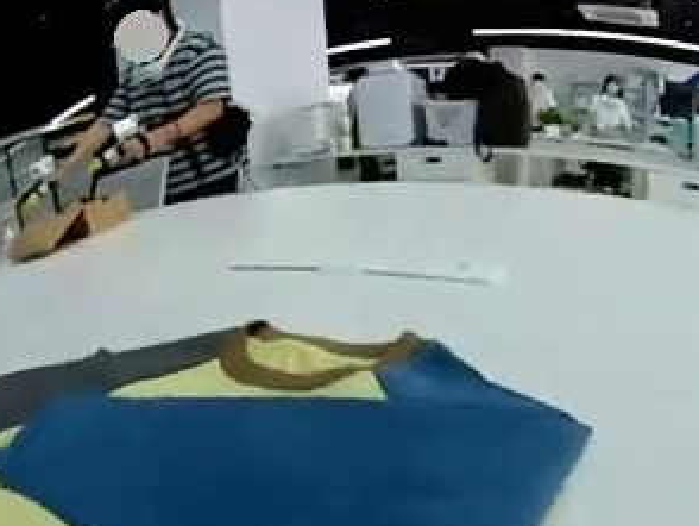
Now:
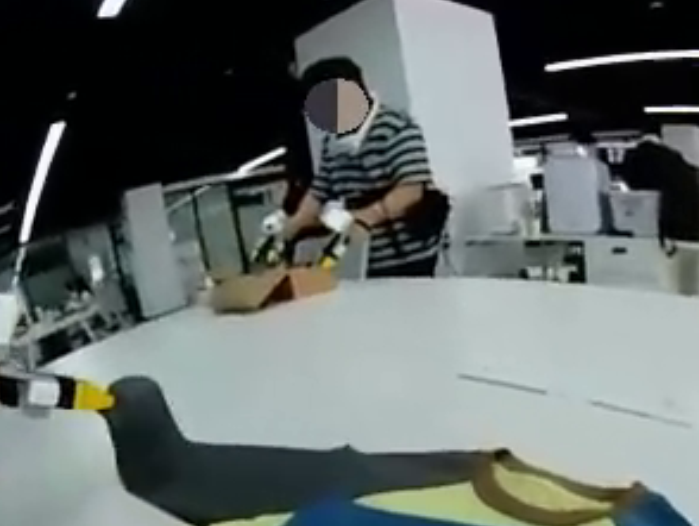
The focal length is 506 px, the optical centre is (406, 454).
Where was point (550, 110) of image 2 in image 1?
[373, 36]
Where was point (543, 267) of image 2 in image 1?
[352, 181]
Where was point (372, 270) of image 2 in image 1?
[170, 195]
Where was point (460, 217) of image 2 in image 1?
[266, 138]
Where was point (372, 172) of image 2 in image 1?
[172, 96]
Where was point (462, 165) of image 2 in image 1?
[273, 89]
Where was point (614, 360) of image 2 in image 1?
[402, 236]
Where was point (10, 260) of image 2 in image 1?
out of view
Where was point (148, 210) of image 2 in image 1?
out of view
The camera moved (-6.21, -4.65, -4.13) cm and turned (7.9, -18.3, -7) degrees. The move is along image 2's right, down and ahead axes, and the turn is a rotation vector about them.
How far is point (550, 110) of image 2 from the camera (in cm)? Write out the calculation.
In image 1: (373, 36)
Lens distortion: too large to triangulate
Estimated depth ≈ 470.5 cm
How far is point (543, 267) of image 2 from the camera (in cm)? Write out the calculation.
In image 1: (352, 181)
Lens distortion: too large to triangulate
Estimated depth ≈ 282.8 cm
